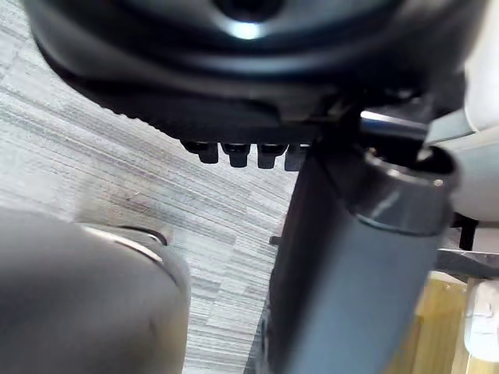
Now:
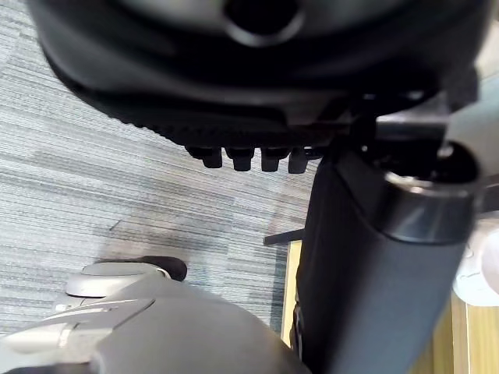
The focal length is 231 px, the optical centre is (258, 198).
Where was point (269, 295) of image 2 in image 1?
[264, 292]
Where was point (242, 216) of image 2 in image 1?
[255, 212]
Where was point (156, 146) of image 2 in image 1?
hidden
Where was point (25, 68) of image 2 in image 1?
hidden
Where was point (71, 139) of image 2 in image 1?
hidden
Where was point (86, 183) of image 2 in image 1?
[111, 148]
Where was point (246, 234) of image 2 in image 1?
[255, 229]
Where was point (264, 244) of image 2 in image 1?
[270, 242]
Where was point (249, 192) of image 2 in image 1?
[266, 189]
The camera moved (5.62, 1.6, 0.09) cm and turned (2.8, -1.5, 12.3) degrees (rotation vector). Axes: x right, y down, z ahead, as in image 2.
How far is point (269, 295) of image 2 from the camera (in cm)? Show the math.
Same point in image 1: (264, 292)
Lens distortion: small
Without the rotation = (264, 292) rotated by (-2.8, 1.5, -12.3) degrees = (292, 301)
Disparity in x = 292 - 269 = 23 px
Pixels from centre = 292 - 258 = 34 px
Depth = (focal length × move right - pixels from centre × move ahead) / disparity = (231 × 5.62 - 34 × 0.09) / 23 = (1298.22 - 3.06) / 23 = 1295.16 / 23 = 56.3 cm
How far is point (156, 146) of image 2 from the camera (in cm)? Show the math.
Same point in image 1: hidden, so can't triangulate
Depth ≈ 52.5 cm
